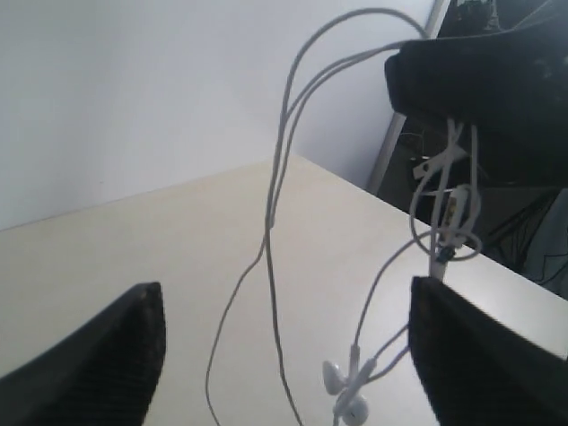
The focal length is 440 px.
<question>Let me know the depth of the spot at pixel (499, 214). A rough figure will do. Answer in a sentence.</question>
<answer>From the viewpoint of this photo, the spot at pixel (499, 214) is 291 cm away.</answer>
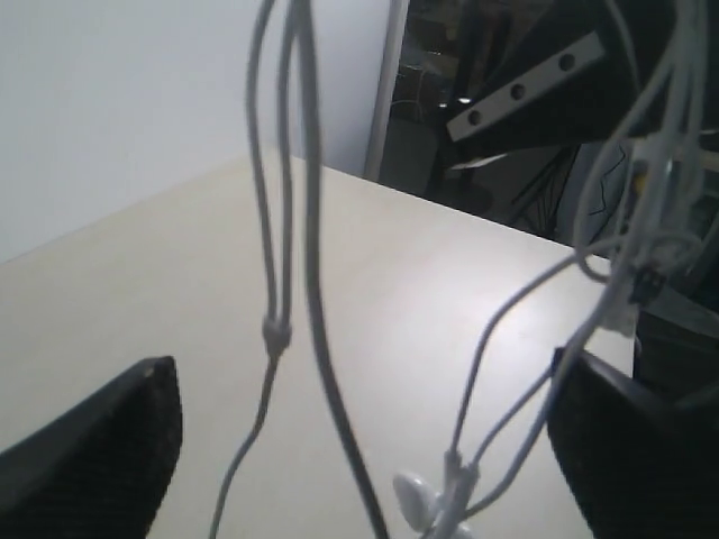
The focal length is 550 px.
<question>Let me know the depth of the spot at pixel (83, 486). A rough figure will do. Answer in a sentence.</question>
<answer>From the viewpoint of this photo, the spot at pixel (83, 486) is 8 cm away.</answer>
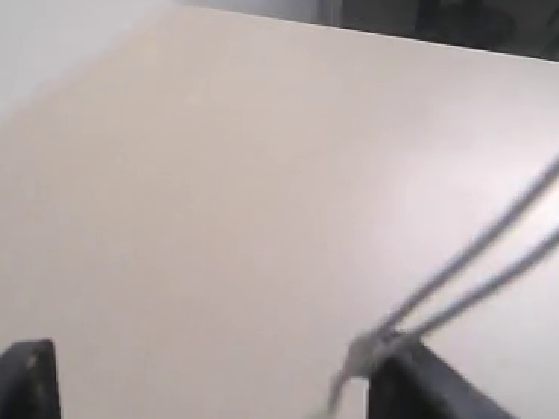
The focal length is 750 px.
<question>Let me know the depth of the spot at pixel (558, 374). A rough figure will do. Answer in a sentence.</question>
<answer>From the viewpoint of this photo, the spot at pixel (558, 374) is 53 cm away.</answer>
